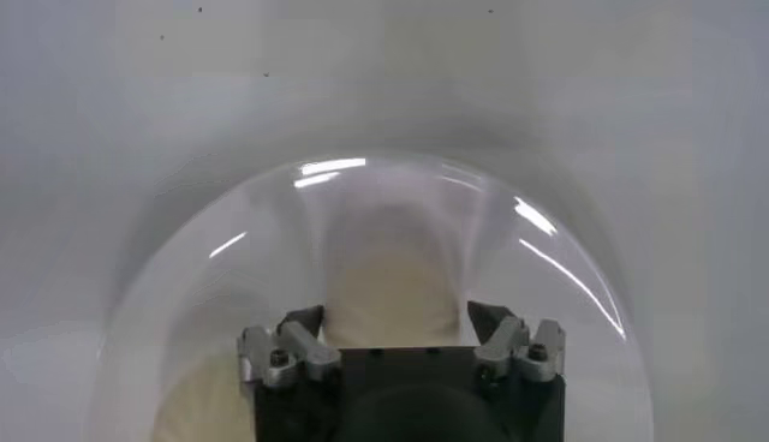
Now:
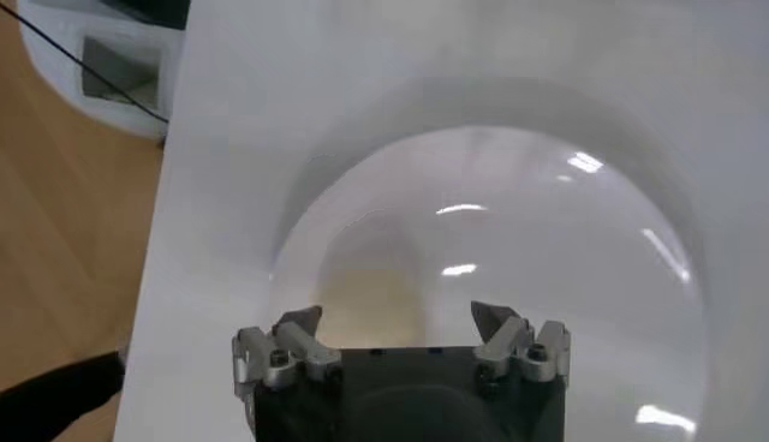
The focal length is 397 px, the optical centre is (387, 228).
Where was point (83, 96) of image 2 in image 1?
out of view
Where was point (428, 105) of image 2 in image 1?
[259, 142]
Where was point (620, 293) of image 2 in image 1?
[535, 308]
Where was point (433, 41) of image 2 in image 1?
[248, 68]
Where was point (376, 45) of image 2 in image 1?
[182, 86]
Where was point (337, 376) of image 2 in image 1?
on the gripper
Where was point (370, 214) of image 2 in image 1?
[211, 289]
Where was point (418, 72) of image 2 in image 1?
[239, 107]
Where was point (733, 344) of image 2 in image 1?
[674, 331]
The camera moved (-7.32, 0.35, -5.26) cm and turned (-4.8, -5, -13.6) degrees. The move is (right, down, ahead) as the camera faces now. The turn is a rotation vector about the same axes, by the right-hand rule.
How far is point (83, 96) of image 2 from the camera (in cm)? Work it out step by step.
In image 1: out of view, so can't triangulate
Depth ≈ 84.1 cm
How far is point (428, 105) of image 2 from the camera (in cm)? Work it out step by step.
In image 1: (259, 142)
Lens distortion: small
Without the rotation = (259, 142) rotated by (4.8, 5, 13.6) degrees = (321, 85)
Parallax in x = 321 − 428 = -107 px
Pixels from centre = 321 − 387 = -66 px
Depth = (focal length × move right − pixels from centre × move ahead) ÷ parallax = (397 × (-7.32) − (-66) × (-5.26)) ÷ (-107) = (-2906.04 − 347.16) ÷ (-107) = -3253.2 ÷ (-107) = 30.4 cm
